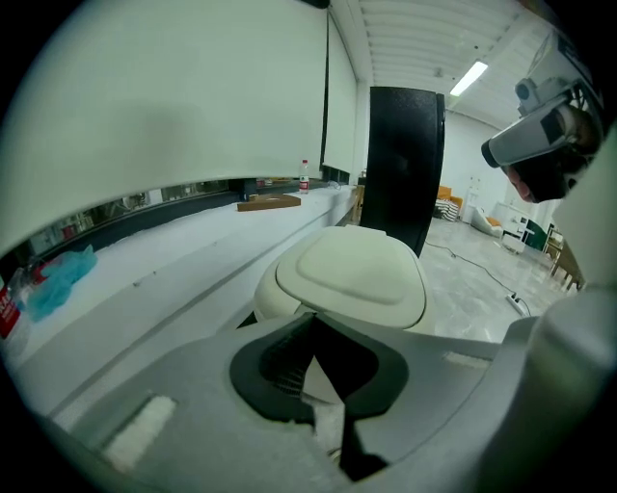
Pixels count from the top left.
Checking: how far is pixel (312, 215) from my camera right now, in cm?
72.4

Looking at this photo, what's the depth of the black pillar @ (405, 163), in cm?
60.7

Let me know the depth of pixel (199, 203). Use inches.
17.7

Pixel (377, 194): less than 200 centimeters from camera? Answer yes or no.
Yes.

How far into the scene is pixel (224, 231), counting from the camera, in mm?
320

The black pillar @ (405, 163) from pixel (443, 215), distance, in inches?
121.3

